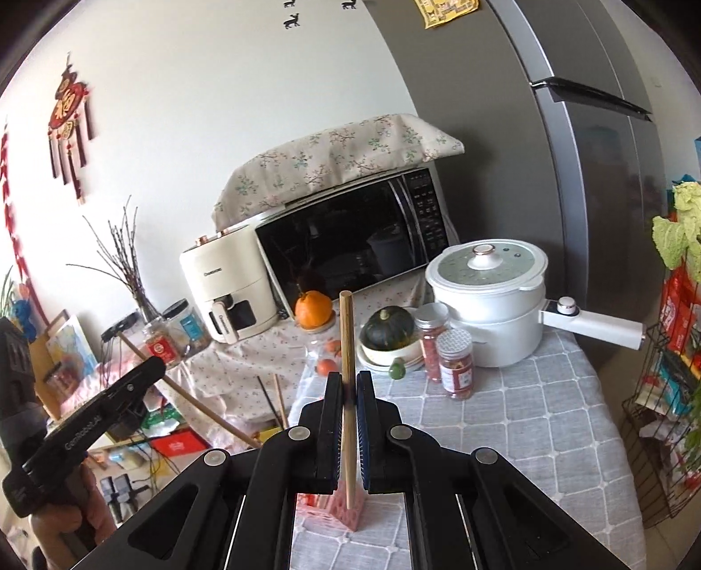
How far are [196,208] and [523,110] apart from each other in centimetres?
98.6

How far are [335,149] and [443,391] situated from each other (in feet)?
1.76

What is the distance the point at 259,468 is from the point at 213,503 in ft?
0.06

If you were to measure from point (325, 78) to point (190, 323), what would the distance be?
36.40 inches

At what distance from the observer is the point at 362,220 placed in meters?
0.63

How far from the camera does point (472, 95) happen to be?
536mm

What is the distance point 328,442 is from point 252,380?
751mm

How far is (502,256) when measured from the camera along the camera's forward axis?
0.46 metres

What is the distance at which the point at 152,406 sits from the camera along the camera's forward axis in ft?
2.47

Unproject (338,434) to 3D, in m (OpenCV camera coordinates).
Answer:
(-0.004, 0.047, 0.078)

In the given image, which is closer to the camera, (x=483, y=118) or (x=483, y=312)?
(x=483, y=312)

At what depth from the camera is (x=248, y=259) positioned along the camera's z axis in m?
0.70

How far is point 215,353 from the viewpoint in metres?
0.71

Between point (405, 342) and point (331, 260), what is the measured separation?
0.26m

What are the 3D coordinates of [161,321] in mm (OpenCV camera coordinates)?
(-575, 98, 685)

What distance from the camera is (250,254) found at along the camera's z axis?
70.3cm

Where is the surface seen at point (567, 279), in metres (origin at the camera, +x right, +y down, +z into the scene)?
(0.501, -0.026, 0.489)

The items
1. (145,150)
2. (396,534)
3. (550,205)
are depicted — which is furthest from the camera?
(145,150)

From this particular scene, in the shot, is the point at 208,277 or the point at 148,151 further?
the point at 148,151

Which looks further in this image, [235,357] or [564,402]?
[235,357]

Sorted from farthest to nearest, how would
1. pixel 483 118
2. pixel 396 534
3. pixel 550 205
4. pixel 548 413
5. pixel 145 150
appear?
pixel 145 150 > pixel 483 118 > pixel 550 205 > pixel 548 413 > pixel 396 534

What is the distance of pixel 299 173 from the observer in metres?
0.55

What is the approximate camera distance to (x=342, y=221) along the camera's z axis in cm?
62.4
